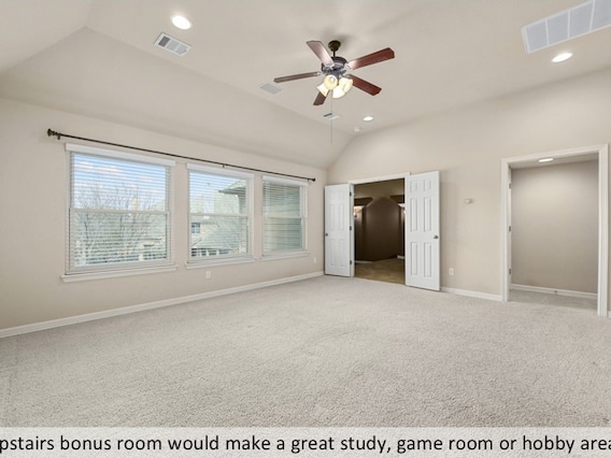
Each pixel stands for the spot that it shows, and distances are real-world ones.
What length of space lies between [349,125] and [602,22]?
3577 mm

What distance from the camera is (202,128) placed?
453 cm

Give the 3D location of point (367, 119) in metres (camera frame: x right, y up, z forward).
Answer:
(1.17, 2.08, 5.49)

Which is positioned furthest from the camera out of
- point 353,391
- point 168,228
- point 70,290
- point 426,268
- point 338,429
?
point 426,268

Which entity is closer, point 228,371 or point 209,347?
point 228,371

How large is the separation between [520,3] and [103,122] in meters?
4.76

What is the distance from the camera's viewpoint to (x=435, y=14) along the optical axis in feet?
8.88

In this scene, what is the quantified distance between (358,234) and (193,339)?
25.7 feet

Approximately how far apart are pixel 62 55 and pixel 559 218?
7.47 metres

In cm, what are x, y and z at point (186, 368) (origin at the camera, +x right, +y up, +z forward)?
(-98, -114, 235)

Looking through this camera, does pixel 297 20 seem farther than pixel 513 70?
No

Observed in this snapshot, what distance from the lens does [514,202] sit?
5492mm

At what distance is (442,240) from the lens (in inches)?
207

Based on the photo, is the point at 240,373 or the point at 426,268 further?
the point at 426,268

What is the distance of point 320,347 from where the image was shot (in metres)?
2.76

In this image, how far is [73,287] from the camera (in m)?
3.51

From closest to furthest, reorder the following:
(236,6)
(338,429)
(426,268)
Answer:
(338,429), (236,6), (426,268)

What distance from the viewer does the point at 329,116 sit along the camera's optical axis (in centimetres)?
533

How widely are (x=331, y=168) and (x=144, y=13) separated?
194 inches

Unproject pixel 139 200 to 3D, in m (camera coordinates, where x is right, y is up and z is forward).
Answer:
(-2.40, 0.41, 4.11)

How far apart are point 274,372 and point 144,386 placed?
0.95 m

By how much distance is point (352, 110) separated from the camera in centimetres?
503

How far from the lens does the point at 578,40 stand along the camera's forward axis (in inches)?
124
